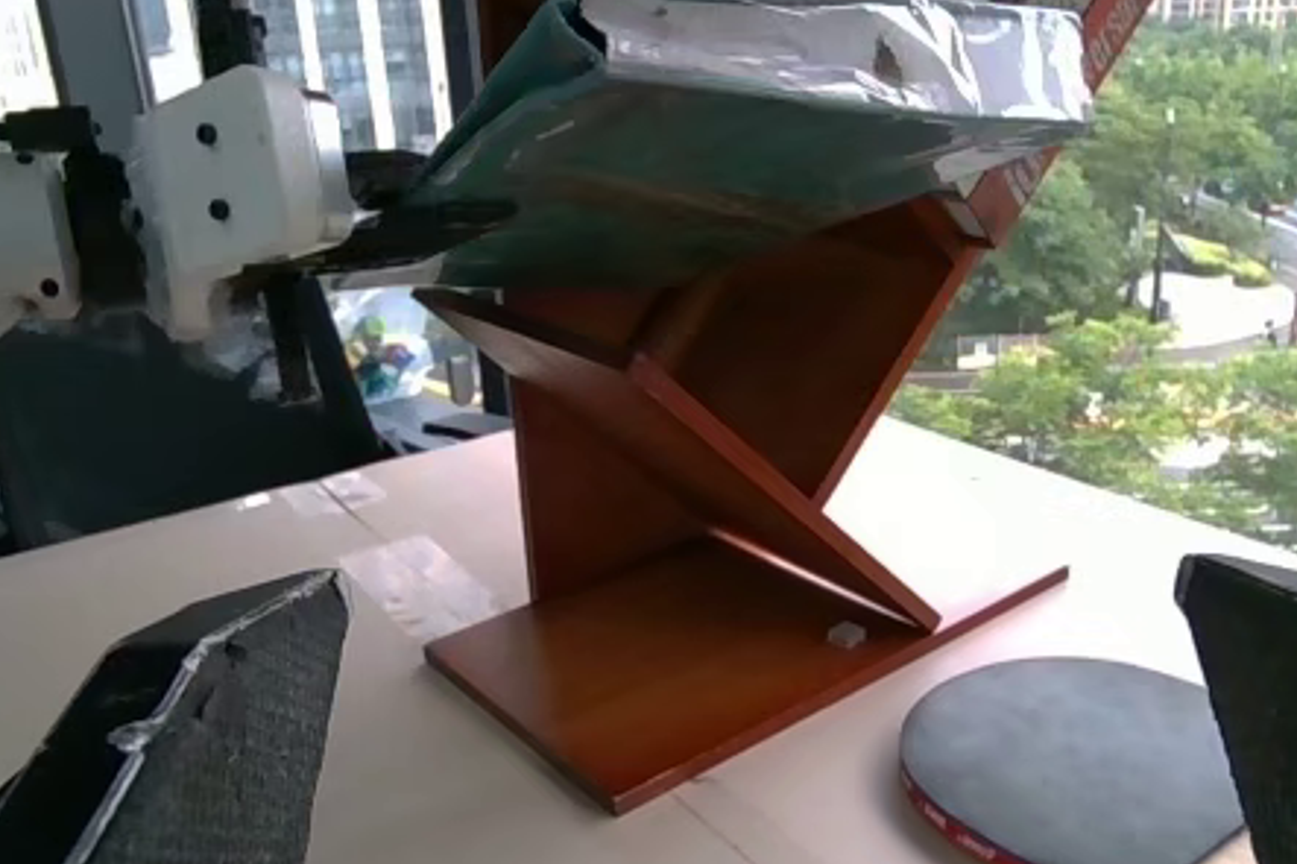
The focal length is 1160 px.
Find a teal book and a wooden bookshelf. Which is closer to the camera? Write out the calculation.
Teal book: at (727, 124), depth ≈ 26.2 cm
Wooden bookshelf: at (698, 566), depth ≈ 60.1 cm
Compare the depths: 26.2 < 60.1
Answer: teal book
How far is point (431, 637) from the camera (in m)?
0.57
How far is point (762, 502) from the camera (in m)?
0.48
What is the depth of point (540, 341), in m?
0.44
